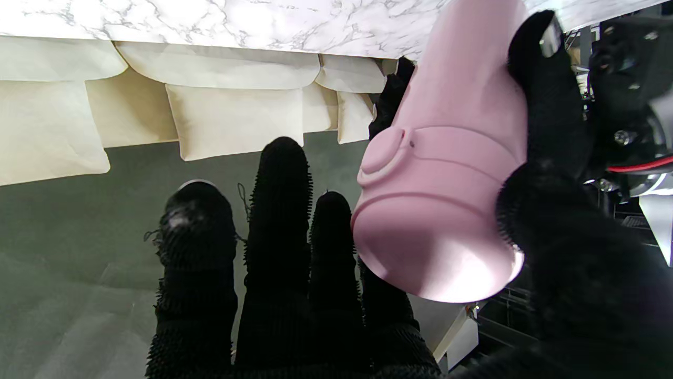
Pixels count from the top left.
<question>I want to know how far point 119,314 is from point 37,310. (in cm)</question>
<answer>roughly 11 cm</answer>
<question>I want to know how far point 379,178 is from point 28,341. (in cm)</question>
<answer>roughly 59 cm</answer>
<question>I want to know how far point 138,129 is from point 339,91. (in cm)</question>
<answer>roughly 50 cm</answer>
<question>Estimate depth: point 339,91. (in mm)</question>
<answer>roughly 797 mm</answer>
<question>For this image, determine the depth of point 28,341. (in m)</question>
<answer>roughly 0.40 m</answer>
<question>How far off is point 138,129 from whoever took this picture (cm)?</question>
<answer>roughly 51 cm</answer>
